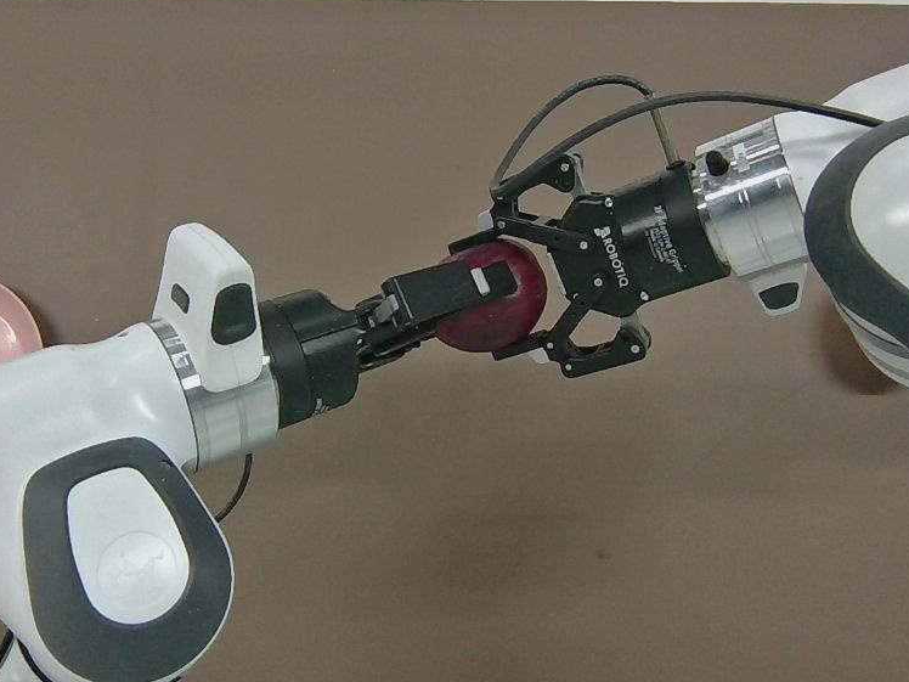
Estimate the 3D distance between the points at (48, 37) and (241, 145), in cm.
25.4
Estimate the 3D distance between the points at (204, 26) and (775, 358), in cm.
72.1
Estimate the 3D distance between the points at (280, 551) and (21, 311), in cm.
36.4
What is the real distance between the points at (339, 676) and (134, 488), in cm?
52.1
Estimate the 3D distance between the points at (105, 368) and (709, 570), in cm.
65.4
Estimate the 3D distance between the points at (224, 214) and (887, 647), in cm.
82.1
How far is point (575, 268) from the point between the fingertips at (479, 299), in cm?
8.0
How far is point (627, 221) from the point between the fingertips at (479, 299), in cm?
13.2
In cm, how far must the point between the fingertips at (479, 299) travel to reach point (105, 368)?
26.1
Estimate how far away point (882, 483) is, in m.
0.862
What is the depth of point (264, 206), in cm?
89.4
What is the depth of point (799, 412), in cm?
87.3
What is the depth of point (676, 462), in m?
0.862
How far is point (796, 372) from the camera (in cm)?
88.1
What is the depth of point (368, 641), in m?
0.837
